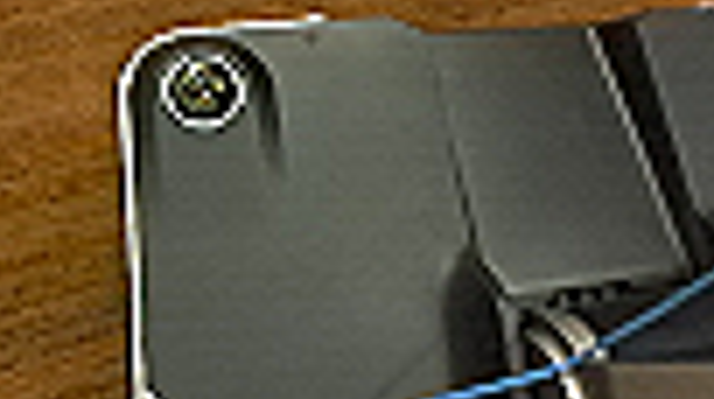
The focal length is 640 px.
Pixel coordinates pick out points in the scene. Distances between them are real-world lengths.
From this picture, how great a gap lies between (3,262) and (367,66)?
46.0 cm

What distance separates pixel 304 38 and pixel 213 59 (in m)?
0.068

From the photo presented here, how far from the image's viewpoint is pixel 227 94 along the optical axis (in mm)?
453

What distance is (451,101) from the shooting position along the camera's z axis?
20.21 inches

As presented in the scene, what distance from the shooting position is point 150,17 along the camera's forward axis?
0.746 meters

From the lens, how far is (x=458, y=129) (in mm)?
505

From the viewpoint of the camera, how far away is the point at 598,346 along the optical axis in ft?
1.148

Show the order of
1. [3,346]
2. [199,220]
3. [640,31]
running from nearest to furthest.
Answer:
1. [199,220]
2. [640,31]
3. [3,346]

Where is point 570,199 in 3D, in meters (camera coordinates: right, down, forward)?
(0.175, 0.000, 0.509)

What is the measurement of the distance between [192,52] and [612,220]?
0.353 m

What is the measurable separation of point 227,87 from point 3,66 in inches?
15.91

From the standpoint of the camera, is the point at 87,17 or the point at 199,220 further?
the point at 87,17

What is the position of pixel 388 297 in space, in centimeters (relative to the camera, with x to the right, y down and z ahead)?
(2.2, 6.6, 43.2)

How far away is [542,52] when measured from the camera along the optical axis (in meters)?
0.548

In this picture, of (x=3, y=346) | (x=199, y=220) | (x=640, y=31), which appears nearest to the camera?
(x=199, y=220)

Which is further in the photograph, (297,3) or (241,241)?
(297,3)

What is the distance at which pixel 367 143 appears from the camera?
1.523 ft

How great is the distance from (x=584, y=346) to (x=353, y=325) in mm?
150

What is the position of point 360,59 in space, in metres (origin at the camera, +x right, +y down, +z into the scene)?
(0.003, -0.106, 0.480)

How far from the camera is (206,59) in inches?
18.01

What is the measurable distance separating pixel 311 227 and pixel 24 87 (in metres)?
0.455

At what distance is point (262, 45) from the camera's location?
471 mm

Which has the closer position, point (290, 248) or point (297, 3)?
point (290, 248)
